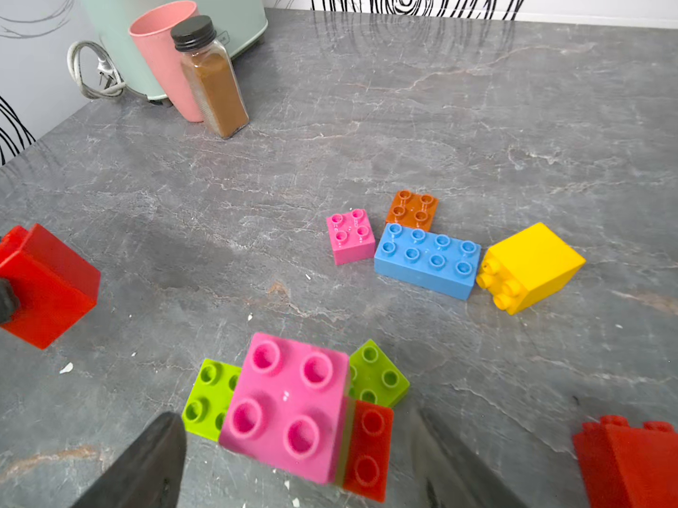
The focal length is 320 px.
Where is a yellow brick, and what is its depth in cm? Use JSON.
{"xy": [529, 264], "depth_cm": 18.5}
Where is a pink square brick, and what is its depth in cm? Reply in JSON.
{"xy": [284, 423], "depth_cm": 8.7}
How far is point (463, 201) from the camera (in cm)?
25.8
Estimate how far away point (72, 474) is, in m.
0.20
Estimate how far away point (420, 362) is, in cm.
19.7
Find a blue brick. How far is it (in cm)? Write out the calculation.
Pixel: (432, 260)
Opposite edges: (419, 285), (435, 234)
Size in pixels = sqrt((435 - 419)^2 + (285 - 234)^2) = 53 px
Real size: about 3.6 cm
Distance from the camera = focal length * real size / size in pixels = 320 * 3.6 / 53 = 21.7 cm
